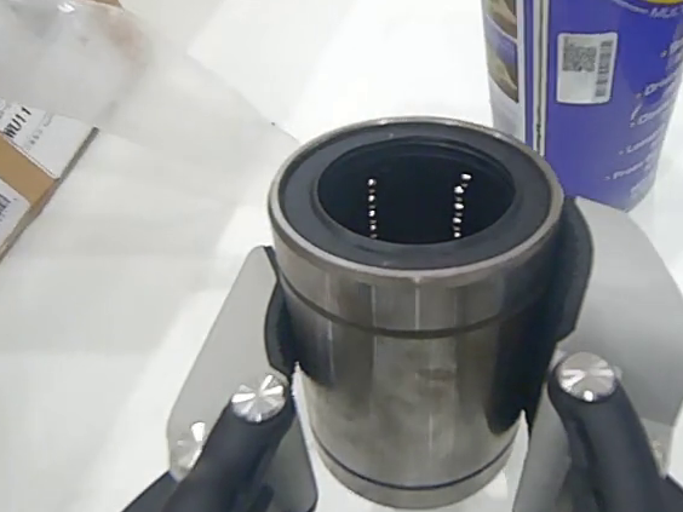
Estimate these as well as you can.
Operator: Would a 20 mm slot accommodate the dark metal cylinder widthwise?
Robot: No
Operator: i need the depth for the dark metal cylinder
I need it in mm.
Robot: 104
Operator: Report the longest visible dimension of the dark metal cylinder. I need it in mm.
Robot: 77
